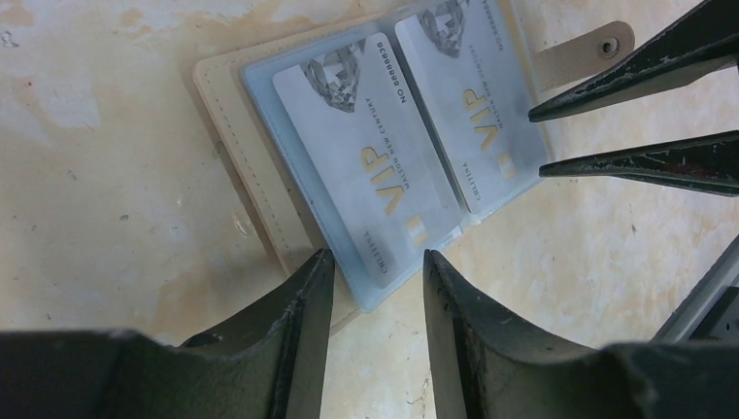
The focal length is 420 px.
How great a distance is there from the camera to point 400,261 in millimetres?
164

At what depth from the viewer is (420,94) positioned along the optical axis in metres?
0.17

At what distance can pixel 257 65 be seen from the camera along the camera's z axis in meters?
0.14

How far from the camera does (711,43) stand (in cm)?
12.3

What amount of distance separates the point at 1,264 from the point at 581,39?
0.816ft

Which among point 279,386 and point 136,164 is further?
point 136,164

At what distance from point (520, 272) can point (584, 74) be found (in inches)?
4.29

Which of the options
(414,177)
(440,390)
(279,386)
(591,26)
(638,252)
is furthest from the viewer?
(638,252)

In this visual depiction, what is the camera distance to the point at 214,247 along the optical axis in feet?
0.46

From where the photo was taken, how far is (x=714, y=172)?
0.12 meters

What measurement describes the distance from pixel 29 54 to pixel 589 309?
0.29 metres

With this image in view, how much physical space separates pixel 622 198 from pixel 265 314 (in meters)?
0.27

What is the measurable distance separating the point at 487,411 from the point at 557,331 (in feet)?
0.67

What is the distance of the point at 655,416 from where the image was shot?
0.03 meters

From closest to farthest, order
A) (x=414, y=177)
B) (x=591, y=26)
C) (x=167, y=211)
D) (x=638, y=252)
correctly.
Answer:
(x=167, y=211)
(x=414, y=177)
(x=591, y=26)
(x=638, y=252)

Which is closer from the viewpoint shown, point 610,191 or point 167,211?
point 167,211

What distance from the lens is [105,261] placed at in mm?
123

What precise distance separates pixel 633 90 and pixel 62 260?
0.20m

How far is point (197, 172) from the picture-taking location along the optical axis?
13.7 centimetres

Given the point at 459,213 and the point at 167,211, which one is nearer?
the point at 167,211

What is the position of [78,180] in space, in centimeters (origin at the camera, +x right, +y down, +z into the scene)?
(-8.3, -0.8, 12.0)

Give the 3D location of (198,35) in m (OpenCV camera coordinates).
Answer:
(-0.056, -0.057, 0.136)

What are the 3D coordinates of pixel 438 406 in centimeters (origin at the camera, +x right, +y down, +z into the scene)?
(1.8, 5.3, 11.2)
